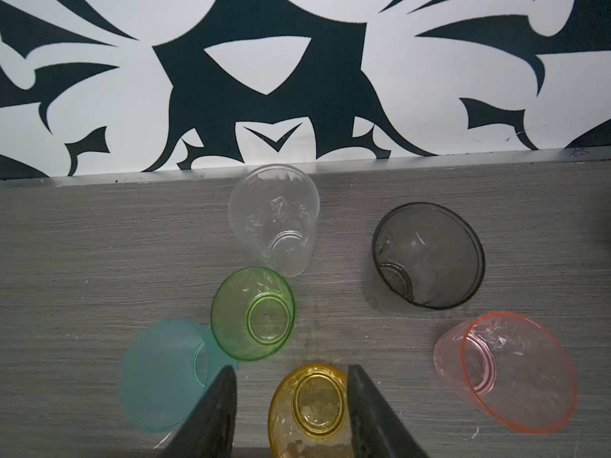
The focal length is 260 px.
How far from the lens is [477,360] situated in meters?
0.30

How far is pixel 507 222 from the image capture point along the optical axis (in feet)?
1.19

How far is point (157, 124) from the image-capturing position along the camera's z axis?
0.36m

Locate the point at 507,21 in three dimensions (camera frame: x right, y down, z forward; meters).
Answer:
(0.198, -0.191, 0.263)

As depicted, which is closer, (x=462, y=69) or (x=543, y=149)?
(x=462, y=69)

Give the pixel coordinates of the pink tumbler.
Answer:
(505, 368)

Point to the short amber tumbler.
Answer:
(311,400)

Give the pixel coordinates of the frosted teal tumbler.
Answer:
(165, 373)

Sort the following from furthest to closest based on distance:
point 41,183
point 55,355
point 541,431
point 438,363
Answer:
point 41,183
point 55,355
point 438,363
point 541,431

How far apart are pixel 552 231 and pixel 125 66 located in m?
0.57

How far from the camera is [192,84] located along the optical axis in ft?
1.02

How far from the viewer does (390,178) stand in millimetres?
401

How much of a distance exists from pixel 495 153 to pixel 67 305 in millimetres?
666

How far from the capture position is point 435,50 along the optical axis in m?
0.28

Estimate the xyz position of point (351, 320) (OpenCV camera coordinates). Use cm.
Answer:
(5.6, 10.8, 32.3)

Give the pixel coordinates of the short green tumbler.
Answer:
(251, 313)

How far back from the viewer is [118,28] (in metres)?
0.26

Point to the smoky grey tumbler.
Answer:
(429,254)

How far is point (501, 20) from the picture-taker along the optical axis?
26.2cm

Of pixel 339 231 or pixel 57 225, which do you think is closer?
pixel 339 231

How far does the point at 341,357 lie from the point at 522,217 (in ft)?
1.00

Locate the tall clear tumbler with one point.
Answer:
[273,218]

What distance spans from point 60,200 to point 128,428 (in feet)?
1.18
